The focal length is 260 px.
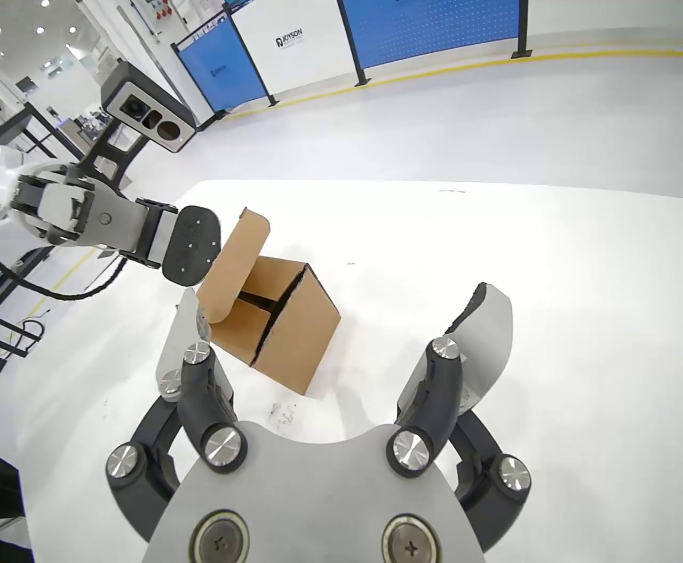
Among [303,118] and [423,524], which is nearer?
[423,524]

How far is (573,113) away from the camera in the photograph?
1236 millimetres

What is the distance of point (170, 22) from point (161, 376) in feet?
16.421

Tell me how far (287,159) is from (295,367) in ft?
7.506

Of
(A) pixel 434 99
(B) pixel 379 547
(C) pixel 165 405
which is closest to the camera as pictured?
(B) pixel 379 547

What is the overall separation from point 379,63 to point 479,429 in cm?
326.0

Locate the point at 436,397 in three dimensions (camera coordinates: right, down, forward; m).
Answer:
(0.030, 0.032, 0.066)

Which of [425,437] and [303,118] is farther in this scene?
[303,118]

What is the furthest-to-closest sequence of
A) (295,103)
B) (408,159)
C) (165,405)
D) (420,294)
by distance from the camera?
(295,103)
(408,159)
(420,294)
(165,405)

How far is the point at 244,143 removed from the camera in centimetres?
292.9

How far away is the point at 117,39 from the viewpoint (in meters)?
3.071

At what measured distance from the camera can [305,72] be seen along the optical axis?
112.47 inches

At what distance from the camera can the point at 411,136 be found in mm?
1678

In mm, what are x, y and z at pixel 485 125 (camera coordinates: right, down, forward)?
(977, -924, 1455)

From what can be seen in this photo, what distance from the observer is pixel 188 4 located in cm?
306.6

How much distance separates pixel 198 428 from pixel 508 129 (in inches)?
75.21

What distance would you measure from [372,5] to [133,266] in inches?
116.91

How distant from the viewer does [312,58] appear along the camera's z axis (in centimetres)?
269.4

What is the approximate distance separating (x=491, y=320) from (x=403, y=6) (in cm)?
307.3

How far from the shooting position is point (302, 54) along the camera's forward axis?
2703mm

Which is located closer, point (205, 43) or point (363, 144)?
point (363, 144)

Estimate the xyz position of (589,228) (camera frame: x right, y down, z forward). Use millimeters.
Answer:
(233, -44, 203)

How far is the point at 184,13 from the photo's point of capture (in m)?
3.110
